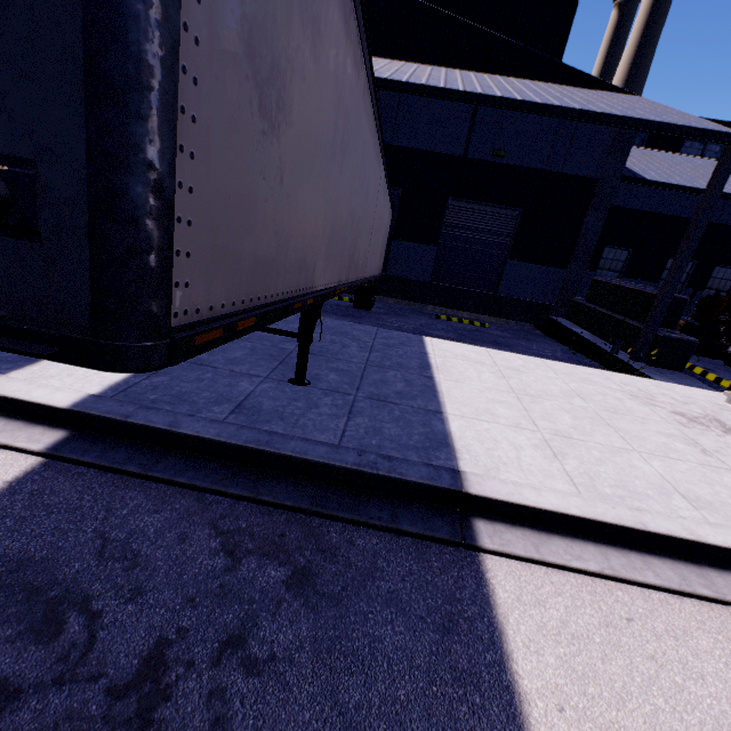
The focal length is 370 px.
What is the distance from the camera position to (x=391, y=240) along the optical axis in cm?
1602

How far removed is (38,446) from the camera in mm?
3336

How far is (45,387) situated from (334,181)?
146 inches

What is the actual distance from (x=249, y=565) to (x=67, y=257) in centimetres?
232

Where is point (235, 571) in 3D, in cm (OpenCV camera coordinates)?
(-92, 146, 260)

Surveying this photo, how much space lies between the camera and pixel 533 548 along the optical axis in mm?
3164

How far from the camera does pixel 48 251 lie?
4.02ft

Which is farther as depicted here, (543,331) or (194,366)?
(543,331)

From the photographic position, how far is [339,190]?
408 centimetres

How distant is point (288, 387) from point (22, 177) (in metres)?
3.77

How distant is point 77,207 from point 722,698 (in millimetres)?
4317

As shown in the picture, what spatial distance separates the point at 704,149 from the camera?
68.6 feet

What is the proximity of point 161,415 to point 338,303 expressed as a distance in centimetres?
1121

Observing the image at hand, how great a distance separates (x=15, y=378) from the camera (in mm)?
3908

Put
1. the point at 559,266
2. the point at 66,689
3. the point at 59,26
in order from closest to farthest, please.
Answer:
1. the point at 59,26
2. the point at 66,689
3. the point at 559,266

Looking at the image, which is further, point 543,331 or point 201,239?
point 543,331

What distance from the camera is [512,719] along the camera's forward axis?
6.73 feet

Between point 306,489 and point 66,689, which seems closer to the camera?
point 66,689

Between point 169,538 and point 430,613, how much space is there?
198 centimetres

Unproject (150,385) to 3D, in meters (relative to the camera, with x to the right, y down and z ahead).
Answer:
(-2.53, 0.23, 4.29)

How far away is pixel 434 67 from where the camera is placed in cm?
1258

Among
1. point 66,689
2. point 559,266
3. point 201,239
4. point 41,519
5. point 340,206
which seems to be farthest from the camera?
point 559,266

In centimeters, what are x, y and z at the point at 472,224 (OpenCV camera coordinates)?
(452, -596, 1545)
